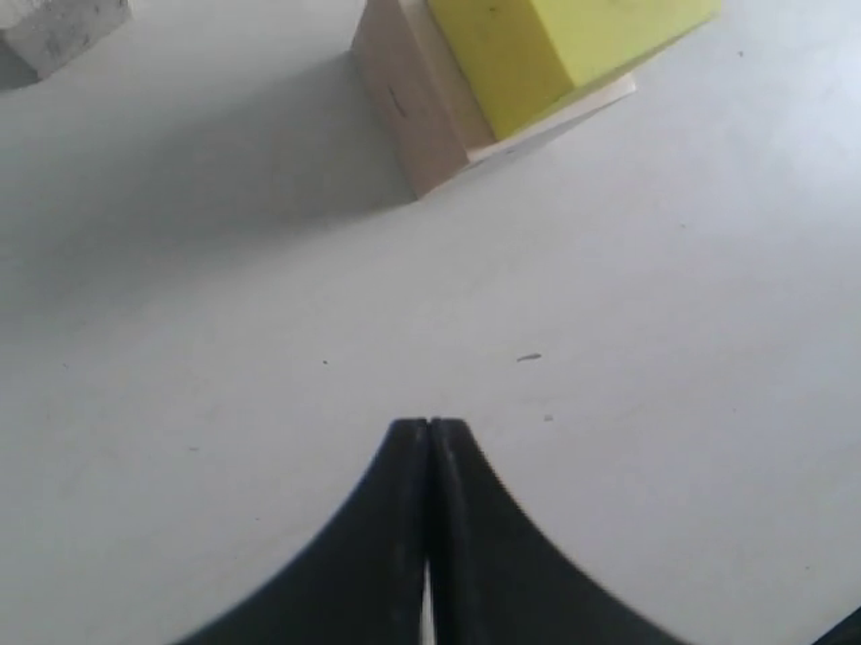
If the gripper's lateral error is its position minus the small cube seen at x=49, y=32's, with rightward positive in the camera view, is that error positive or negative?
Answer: positive
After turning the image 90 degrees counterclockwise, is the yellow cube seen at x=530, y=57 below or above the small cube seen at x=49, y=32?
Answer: above
